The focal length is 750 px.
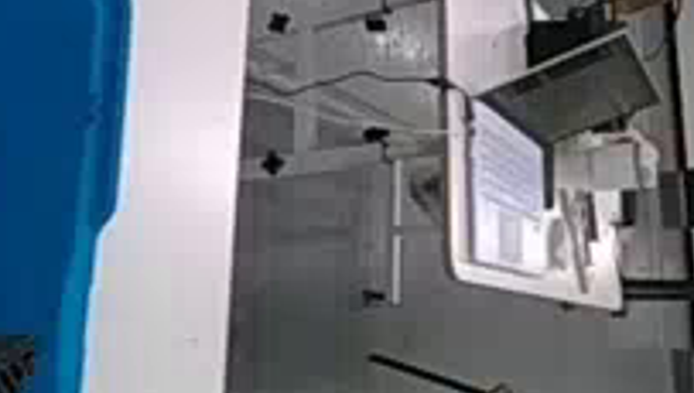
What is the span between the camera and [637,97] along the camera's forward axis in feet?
4.103

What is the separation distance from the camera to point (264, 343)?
6.031ft

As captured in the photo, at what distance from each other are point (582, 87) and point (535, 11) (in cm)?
40.7

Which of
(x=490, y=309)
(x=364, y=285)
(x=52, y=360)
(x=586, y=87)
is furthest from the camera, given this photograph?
(x=490, y=309)

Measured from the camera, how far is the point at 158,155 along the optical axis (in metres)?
0.461

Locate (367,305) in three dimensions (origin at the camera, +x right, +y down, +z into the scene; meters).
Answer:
(0.058, 0.327, 2.296)

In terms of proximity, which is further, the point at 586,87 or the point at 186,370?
the point at 586,87

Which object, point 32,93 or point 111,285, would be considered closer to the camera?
point 32,93

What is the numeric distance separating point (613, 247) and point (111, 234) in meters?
1.708

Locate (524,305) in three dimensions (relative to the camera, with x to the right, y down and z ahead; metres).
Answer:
(0.853, 0.522, 3.710)

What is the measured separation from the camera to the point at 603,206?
5.982 ft

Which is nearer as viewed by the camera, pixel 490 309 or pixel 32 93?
pixel 32 93

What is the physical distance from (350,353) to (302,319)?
10.64 inches

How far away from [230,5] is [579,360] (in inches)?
176.54

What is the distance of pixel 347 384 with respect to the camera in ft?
7.083

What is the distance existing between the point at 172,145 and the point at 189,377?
14.7 centimetres

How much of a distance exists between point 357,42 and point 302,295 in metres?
0.861

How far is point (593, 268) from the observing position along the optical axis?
173.4 centimetres

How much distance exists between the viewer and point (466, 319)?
9.934ft

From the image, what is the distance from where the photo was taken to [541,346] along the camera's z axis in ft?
12.856

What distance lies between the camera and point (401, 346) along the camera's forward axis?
97.89 inches

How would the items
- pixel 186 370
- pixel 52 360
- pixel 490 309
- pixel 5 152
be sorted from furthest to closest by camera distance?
pixel 490 309, pixel 186 370, pixel 5 152, pixel 52 360

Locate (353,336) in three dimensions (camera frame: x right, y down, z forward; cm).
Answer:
(1.6, 40.4, 221.8)
